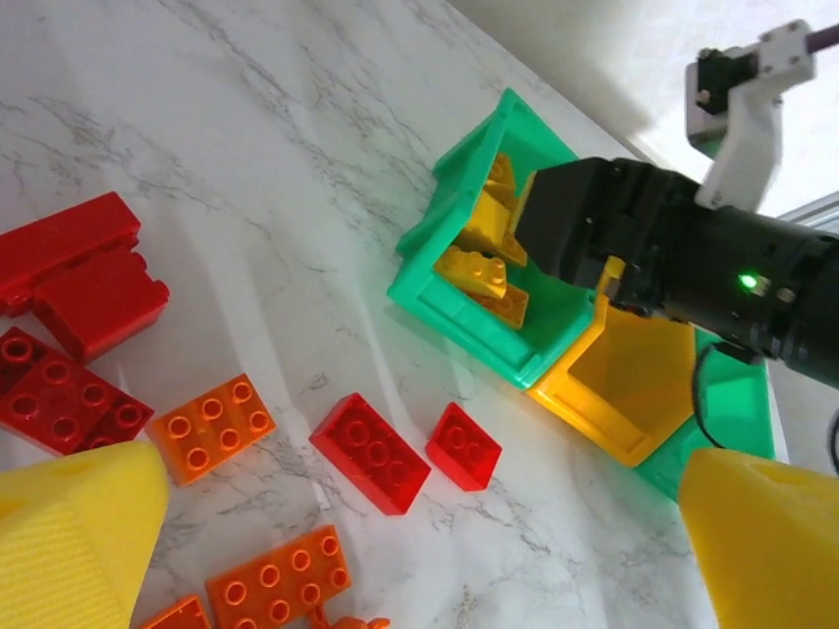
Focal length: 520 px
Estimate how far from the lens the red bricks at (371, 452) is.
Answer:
The depth is 10.9 in.
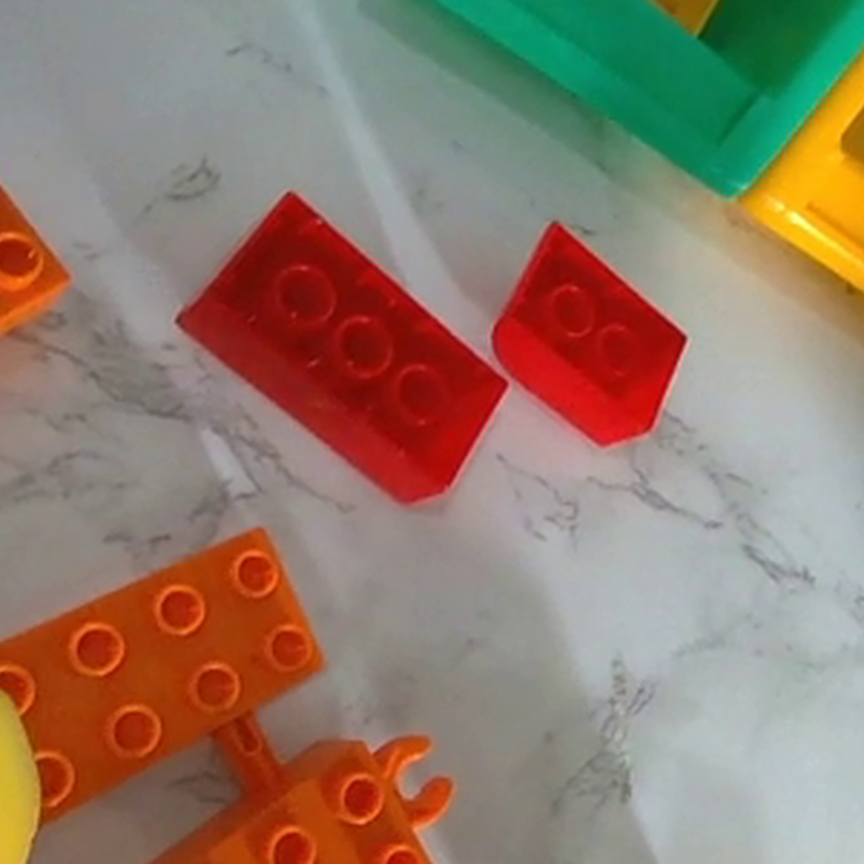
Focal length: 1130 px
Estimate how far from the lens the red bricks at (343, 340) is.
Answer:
The depth is 9.2 in.
